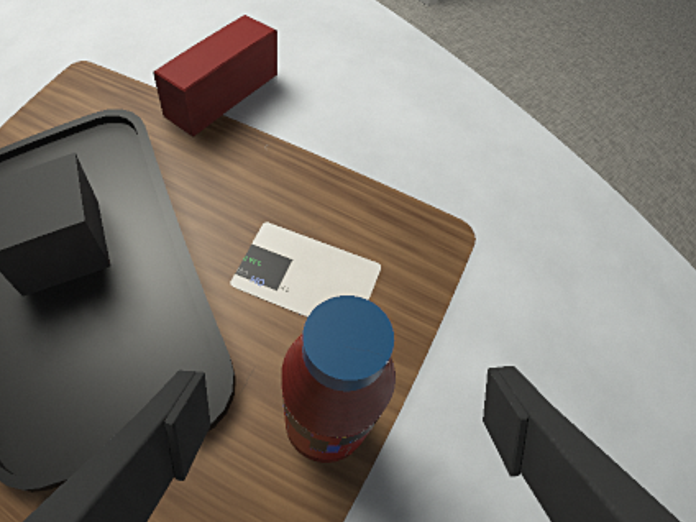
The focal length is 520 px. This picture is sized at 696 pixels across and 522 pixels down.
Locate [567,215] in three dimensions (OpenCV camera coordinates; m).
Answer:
(0.173, -0.034, 0.382)

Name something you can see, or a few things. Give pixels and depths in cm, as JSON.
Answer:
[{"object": "tray", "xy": [84, 327], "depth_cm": 29.6}, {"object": "block", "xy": [45, 225], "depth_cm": 26.7}, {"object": "bottle", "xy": [343, 365], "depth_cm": 16.2}, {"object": "card", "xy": [301, 271], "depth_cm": 33.4}]

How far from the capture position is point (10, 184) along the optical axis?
27.9cm

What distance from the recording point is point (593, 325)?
0.335 metres

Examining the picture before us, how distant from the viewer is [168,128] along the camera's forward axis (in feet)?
1.272

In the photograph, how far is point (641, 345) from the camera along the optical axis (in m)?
0.330

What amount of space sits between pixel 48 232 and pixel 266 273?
0.461ft

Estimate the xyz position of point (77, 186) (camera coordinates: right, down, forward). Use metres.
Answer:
(-0.165, -0.044, 0.283)

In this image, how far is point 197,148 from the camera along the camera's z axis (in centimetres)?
38.0

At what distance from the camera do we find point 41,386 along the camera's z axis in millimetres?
273

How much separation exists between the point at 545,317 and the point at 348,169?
179 millimetres

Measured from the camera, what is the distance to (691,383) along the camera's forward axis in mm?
317

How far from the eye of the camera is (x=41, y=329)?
0.954ft
